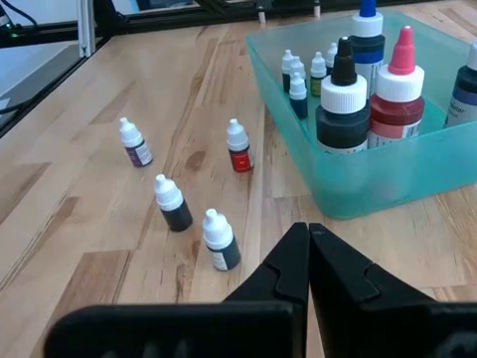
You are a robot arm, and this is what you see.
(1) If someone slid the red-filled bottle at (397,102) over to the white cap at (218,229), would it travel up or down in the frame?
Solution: down
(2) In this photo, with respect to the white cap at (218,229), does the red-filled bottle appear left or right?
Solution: right
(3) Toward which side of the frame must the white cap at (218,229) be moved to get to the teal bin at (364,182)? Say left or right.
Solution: right
